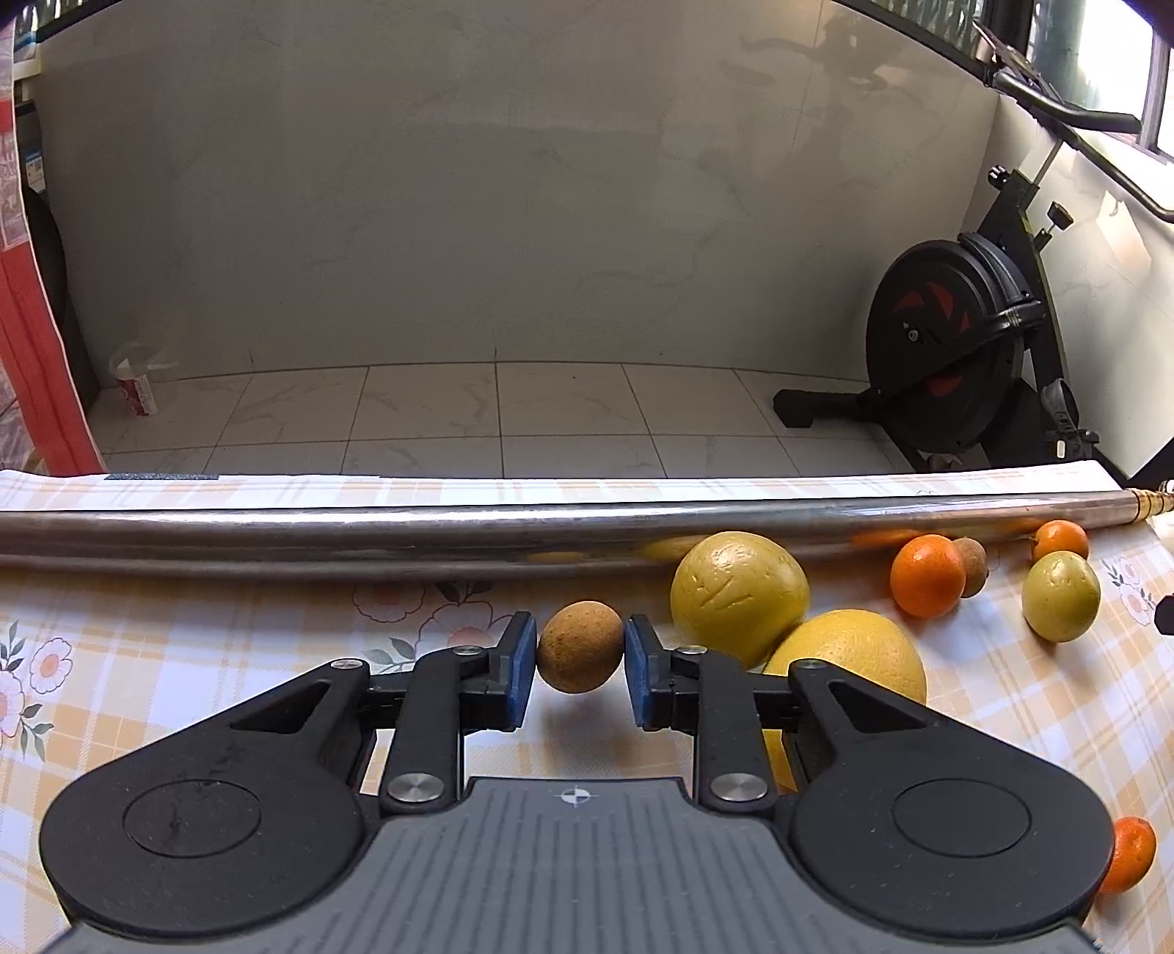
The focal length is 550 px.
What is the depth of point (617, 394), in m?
1.204
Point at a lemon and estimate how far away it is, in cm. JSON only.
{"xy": [739, 591], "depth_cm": 16.4}
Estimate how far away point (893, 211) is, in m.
1.061
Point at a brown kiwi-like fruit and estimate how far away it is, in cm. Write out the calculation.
Location: (580, 643)
Edge pixels: (580, 602), (580, 693)
Span in the image = 693 - 602 = 91 px
Physical span ≈ 2.5 cm
Depth = focal length * physical span / span in the image = 550 * 2.5 / 91 = 15.1 cm
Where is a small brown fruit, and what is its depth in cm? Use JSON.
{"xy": [972, 551], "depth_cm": 20.9}
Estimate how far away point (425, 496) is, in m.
0.237
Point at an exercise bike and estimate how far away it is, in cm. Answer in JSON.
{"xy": [960, 312], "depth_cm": 87.3}
